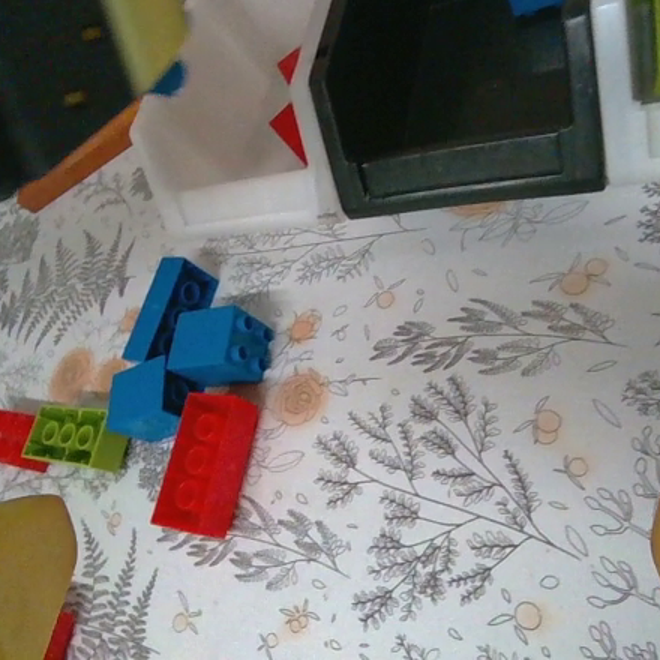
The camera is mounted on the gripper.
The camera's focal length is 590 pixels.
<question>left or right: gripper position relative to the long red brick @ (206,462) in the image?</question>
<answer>right</answer>
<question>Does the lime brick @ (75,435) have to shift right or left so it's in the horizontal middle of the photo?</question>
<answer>right</answer>
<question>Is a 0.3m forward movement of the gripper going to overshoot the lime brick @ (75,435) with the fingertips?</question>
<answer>yes</answer>
